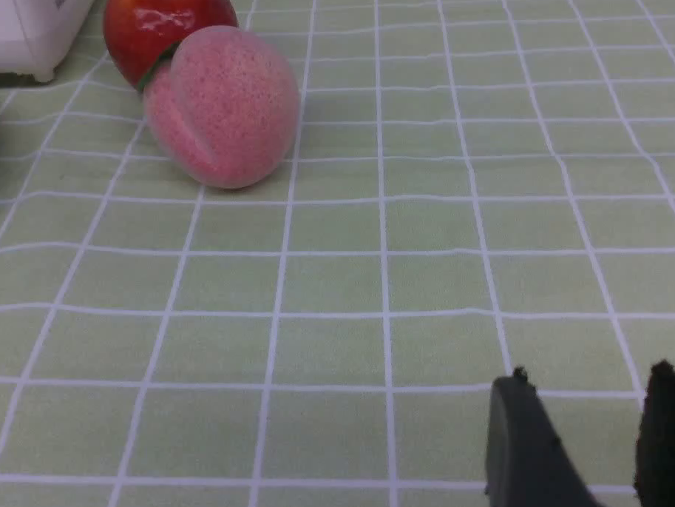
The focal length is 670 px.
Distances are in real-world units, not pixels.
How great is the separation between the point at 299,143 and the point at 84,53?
190 mm

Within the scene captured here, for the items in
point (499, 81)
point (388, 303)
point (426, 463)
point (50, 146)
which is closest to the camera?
point (426, 463)

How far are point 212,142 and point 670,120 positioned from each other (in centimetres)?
25.8

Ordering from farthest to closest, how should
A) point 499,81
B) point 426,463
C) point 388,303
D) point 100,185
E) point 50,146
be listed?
point 499,81
point 50,146
point 100,185
point 388,303
point 426,463

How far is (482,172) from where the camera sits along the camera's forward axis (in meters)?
0.35

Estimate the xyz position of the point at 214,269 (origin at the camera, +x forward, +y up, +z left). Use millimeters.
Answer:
(308, -8, 57)

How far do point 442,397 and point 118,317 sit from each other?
0.462 feet

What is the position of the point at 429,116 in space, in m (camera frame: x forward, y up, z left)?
(0.404, 0.082, -0.055)

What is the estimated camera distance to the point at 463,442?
0.24 m

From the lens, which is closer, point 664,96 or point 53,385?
point 53,385

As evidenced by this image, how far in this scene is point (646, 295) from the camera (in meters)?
0.29

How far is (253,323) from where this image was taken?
283 millimetres

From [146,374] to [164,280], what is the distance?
0.175 ft

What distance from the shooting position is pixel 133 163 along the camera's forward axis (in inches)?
14.64

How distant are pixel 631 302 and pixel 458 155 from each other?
12.8cm

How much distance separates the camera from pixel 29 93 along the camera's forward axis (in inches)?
16.95

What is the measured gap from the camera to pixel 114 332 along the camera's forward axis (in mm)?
282

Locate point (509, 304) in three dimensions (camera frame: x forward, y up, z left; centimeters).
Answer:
(28.7, -2.2, -7.3)

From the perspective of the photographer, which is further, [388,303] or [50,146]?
[50,146]

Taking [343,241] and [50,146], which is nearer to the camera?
[343,241]

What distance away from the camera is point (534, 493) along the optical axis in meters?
0.08

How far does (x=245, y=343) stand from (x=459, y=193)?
139mm

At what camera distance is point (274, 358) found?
269 mm
